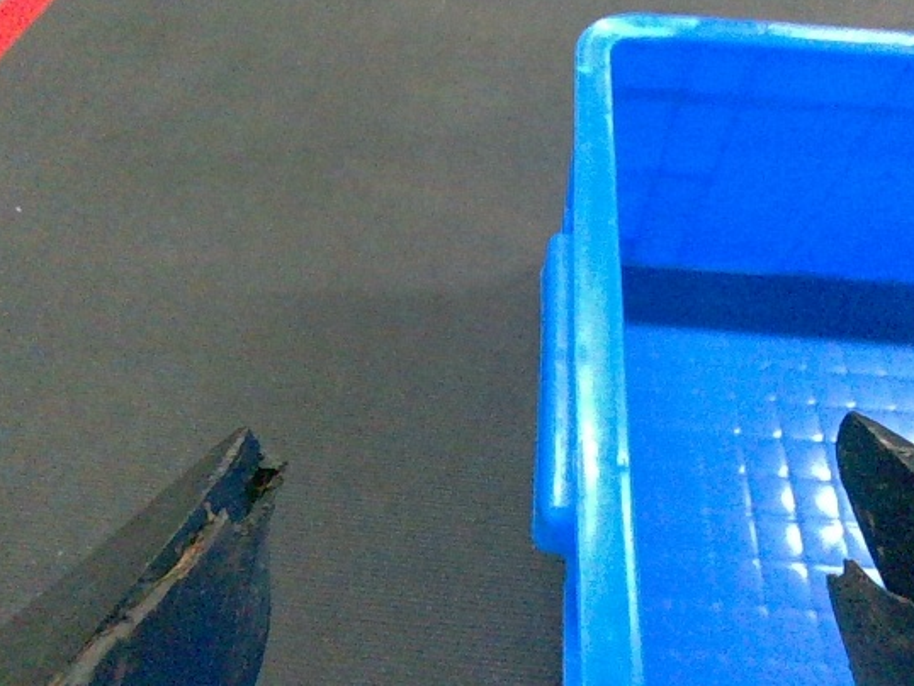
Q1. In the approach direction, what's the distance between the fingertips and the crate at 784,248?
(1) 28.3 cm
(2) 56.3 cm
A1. (1)

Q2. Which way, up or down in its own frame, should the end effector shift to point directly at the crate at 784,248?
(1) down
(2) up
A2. (1)

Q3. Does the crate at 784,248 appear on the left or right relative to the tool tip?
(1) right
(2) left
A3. (1)

